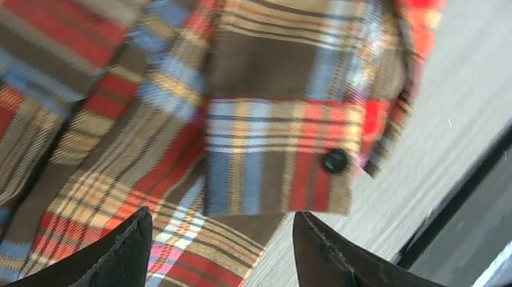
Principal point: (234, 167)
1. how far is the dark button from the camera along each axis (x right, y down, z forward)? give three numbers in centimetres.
4.5, -0.3, 17.5
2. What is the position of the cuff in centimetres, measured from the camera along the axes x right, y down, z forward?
2.2, -0.5, 17.3
